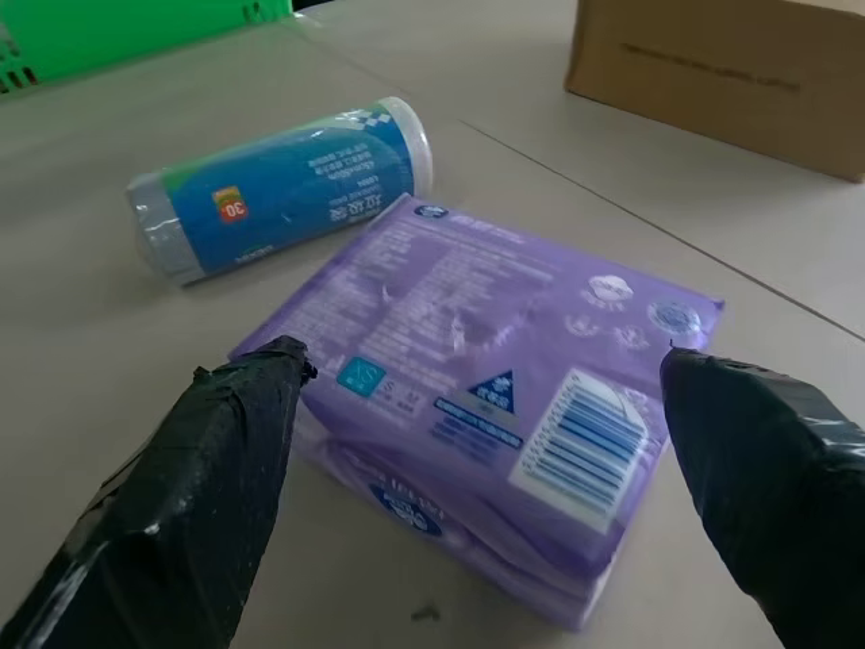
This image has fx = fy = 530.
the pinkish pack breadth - 10.5 cm
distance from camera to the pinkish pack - 12.5 cm
